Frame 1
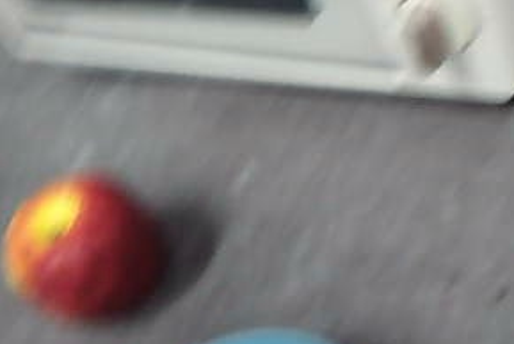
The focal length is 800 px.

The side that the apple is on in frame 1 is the left.
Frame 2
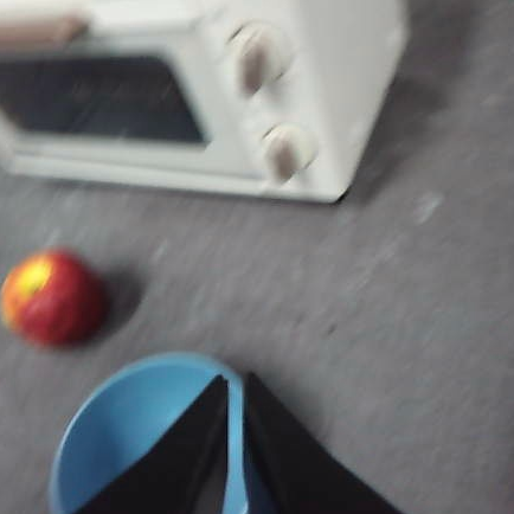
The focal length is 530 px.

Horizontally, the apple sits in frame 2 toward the left.
